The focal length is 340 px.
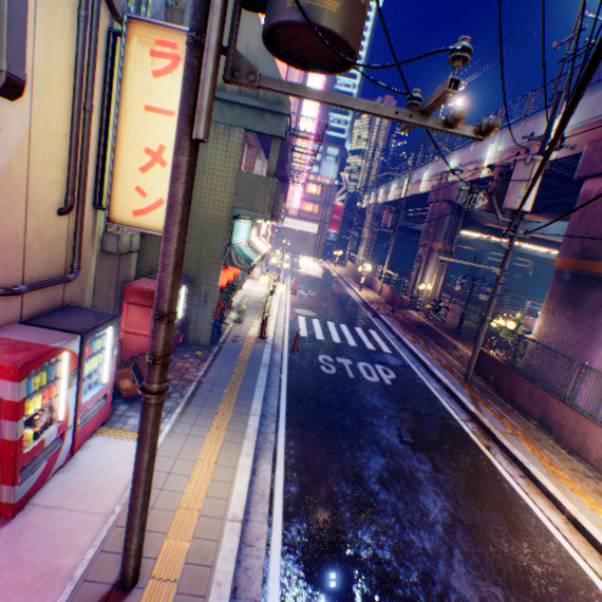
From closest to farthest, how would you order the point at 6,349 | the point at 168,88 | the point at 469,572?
1. the point at 6,349
2. the point at 469,572
3. the point at 168,88

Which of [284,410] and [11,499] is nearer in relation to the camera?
[11,499]

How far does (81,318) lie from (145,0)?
6.01 metres

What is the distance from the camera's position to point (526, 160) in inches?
402

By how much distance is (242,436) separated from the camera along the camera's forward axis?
264 inches

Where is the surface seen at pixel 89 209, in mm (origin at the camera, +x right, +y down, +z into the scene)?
(-3774, -1627, 6004)

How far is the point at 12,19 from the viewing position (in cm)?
367

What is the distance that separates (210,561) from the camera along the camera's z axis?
13.9 feet

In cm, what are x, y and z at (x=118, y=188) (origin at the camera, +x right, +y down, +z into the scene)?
(-324, -200, 598)

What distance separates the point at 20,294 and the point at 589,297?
1469 cm

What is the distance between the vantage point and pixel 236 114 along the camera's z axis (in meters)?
9.29

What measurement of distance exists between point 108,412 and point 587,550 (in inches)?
350

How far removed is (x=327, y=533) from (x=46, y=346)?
479 centimetres

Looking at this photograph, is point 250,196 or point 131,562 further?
point 250,196

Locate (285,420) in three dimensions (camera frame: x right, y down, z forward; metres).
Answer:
(-0.36, 2.81, 7.95)

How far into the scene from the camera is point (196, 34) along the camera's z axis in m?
2.58

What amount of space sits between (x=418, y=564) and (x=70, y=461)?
217 inches

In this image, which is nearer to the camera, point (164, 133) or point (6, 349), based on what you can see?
point (6, 349)

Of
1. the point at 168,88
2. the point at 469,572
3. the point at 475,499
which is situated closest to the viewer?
the point at 469,572

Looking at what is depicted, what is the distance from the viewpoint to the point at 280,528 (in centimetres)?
513

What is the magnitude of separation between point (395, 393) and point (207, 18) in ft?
33.7

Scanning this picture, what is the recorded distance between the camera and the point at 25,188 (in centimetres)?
452

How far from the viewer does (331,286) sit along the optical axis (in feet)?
96.6
